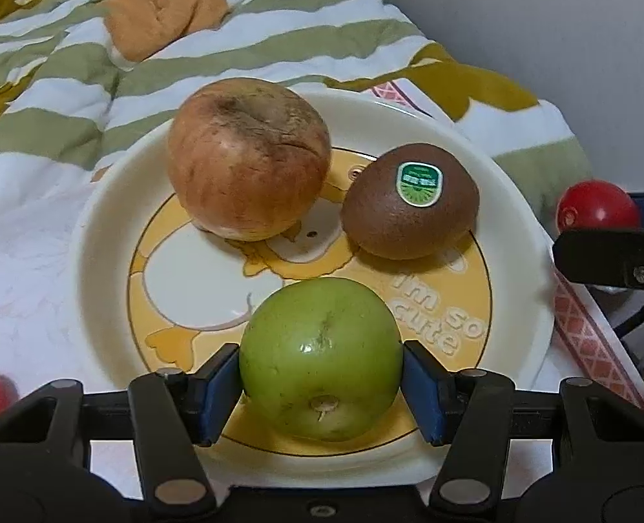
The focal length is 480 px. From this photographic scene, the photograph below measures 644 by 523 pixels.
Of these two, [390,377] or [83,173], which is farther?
[83,173]

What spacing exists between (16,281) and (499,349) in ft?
0.740

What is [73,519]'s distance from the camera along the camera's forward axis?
0.052 meters

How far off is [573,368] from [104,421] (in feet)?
0.625

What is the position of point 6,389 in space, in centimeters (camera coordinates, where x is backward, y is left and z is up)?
(-16.9, 13.4, -5.6)

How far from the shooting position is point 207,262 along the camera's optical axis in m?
0.214

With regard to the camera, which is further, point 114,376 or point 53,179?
point 53,179

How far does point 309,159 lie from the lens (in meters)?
0.187

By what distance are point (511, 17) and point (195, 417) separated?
0.824 meters

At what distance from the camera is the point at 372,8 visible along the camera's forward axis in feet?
2.332

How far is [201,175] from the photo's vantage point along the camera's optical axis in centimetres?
17.7

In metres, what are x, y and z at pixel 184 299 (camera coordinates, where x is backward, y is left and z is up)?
(-0.203, 0.059, -0.017)

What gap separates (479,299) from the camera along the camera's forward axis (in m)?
0.210

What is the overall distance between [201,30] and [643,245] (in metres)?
0.735

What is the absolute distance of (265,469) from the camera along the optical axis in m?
0.141

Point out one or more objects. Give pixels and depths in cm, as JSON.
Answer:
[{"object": "brown kiwi", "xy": [410, 200], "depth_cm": 19.2}, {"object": "red cherry tomato", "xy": [598, 206], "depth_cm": 14.3}, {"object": "cream plate", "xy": [109, 208], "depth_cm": 19.9}, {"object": "green apple", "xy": [320, 369], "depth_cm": 13.0}, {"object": "reddish apple", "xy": [249, 159], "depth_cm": 17.4}]

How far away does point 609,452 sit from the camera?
6.6cm

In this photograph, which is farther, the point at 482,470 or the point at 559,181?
the point at 559,181
